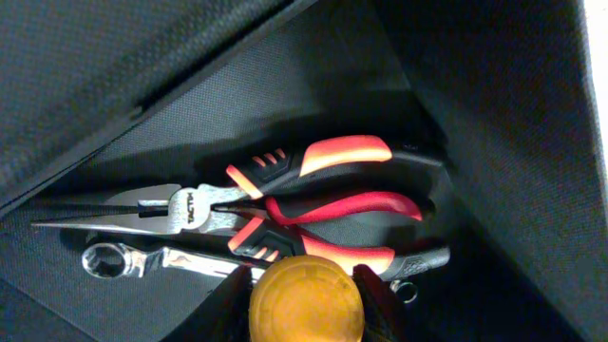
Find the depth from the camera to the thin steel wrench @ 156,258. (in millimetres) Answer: Its depth is about 133 millimetres.
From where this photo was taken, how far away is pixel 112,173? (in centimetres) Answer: 12.3 centimetres, roughly.
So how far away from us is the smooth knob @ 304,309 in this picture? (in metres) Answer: The camera is 0.065 metres from the smooth knob @ 304,309.
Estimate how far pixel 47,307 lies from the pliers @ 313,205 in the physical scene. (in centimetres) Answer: About 12.9 centimetres, straight-line.
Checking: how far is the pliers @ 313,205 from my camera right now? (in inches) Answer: The depth is 5.4 inches.
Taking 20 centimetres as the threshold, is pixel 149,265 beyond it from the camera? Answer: No.
